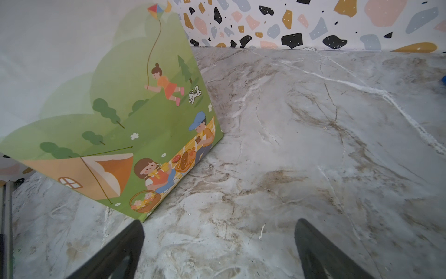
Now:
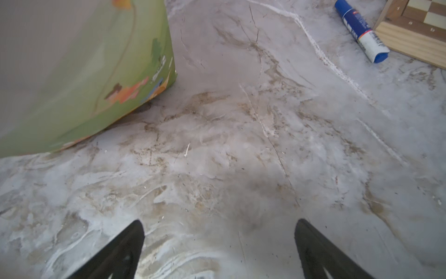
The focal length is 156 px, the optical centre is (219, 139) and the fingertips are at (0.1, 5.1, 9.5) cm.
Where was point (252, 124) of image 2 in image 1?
[337, 218]
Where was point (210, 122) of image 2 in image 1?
[286, 205]
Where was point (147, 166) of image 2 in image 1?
[223, 240]
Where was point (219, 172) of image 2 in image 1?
[298, 270]
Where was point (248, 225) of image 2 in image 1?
out of view
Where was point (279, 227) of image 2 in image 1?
out of view
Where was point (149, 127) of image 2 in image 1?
[226, 198]
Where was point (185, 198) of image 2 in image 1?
out of view
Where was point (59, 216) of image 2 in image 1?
[150, 268]
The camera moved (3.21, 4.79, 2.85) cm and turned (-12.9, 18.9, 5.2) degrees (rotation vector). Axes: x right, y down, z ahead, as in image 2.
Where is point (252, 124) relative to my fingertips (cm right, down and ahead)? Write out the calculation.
In image 1: (337, 218)
Lens distortion: small, but non-square pixels can throw off triangulation
Depth by eye ≈ 20.7 cm
Right of the camera ≈ 4.4 cm
Down from the camera ≈ -1.7 cm
Offset = (right, down, depth) − fingertips = (4.4, -1.7, 20.7) − (0.1, 5.1, 9.5) = (4.3, -6.8, 11.2) cm
Between the fingers? no
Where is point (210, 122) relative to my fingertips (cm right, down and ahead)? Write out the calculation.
In image 1: (286, 205)
Lens distortion: small, but non-square pixels can throw off triangulation
Depth by eye ≈ 21.3 cm
Right of the camera ≈ -1.2 cm
Down from the camera ≈ -2.1 cm
Offset = (right, down, depth) − fingertips = (-1.2, -2.1, 21.3) − (0.1, 5.1, 9.5) = (-1.3, -7.2, 11.8) cm
Between the fingers? no
